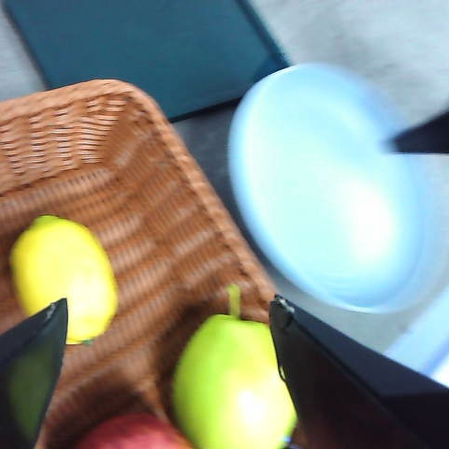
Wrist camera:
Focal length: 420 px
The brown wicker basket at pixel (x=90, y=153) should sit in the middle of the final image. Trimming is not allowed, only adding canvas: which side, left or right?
left
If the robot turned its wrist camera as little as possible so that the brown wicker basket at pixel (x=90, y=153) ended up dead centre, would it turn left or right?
left
